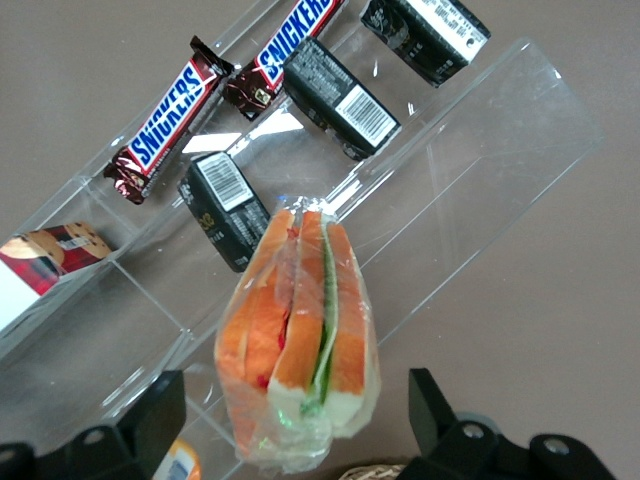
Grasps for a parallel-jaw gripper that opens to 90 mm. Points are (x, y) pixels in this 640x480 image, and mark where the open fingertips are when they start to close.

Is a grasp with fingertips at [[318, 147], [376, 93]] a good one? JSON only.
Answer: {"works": true}

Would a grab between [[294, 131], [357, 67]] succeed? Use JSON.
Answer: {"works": true}

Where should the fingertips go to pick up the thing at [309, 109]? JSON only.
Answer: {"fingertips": [[309, 140], [364, 80]]}

